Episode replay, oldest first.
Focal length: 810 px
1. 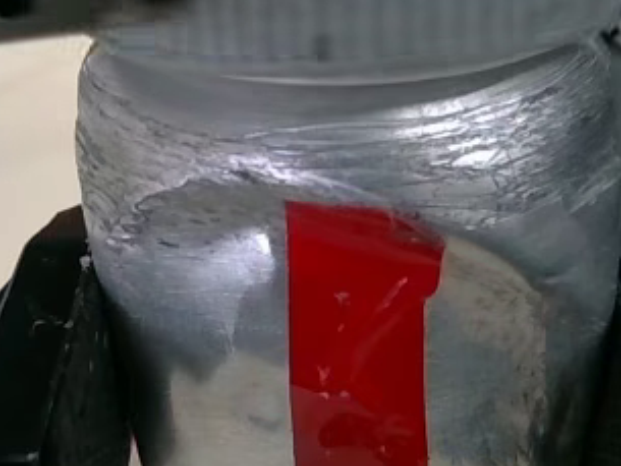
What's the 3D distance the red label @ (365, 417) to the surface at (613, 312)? 24 mm
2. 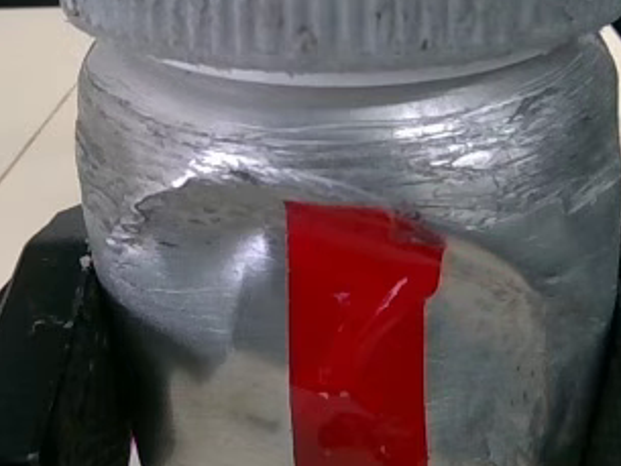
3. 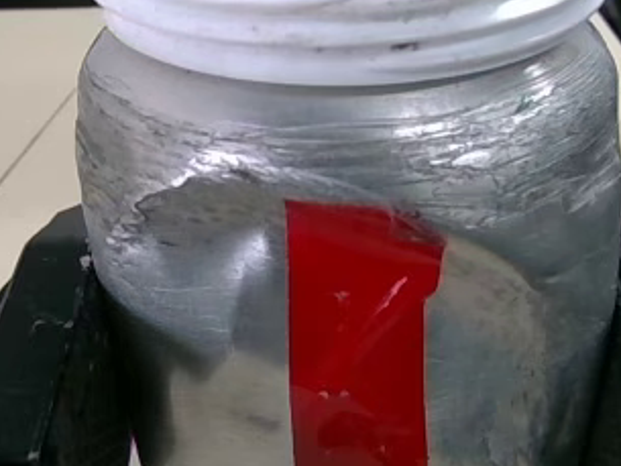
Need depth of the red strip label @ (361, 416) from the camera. 66 mm
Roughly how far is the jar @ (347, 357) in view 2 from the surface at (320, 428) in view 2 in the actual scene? 8 mm
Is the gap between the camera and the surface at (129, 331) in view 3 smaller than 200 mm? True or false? True
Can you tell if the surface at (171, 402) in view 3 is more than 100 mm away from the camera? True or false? False
